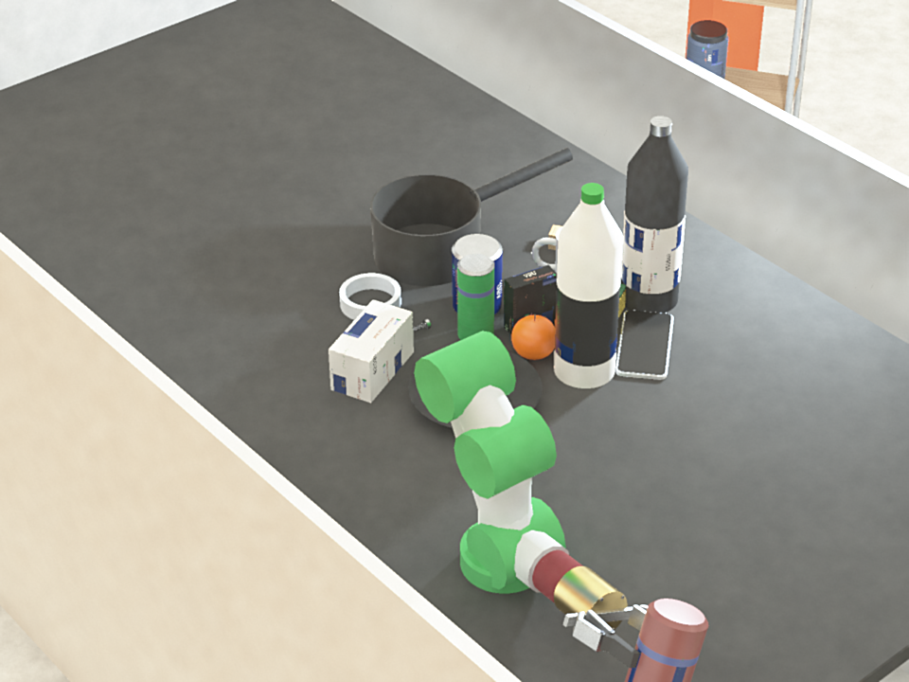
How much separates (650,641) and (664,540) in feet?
1.105

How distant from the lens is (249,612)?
8.391 feet

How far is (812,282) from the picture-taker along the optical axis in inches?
122.37

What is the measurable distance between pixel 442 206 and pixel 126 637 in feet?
2.731

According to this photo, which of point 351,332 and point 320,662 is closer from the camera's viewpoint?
point 320,662

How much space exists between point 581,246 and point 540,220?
483 mm

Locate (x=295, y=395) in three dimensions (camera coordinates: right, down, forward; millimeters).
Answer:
(-226, 77, 2757)

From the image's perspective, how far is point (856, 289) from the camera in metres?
3.035

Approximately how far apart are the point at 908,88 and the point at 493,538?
9.330 ft

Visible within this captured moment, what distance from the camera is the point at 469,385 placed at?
7.673ft

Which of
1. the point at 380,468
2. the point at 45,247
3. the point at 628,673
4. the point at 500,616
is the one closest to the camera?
the point at 628,673

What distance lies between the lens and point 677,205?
9.153ft

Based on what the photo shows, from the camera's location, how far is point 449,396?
2335mm

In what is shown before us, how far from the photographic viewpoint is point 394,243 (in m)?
2.928

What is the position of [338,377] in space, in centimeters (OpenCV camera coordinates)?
(-16.4, 5.2, 274.3)

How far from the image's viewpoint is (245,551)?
2483 mm

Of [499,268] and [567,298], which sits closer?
[567,298]
